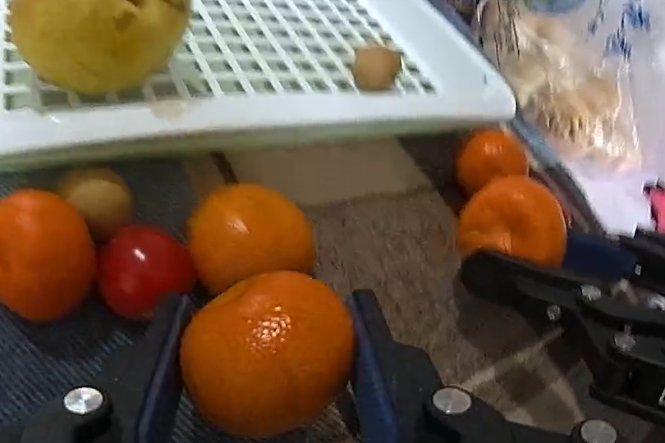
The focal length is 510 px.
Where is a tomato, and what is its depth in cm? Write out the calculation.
Location: (146, 271)
Opposite edges: (101, 297), (181, 242)
Size in the image = √((181 - 101)² + (297 - 242)²) = 97 px
Real size ≈ 2.9 cm
Distance from the camera = focal length · real size / size in the image = 510 · 2.9 / 97 = 15.2 cm
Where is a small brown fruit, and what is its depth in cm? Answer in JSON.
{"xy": [97, 201], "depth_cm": 15.2}
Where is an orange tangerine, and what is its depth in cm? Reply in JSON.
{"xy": [267, 353], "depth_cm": 9.2}
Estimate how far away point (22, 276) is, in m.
0.12
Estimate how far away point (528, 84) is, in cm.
31.3
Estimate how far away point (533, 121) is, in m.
0.31
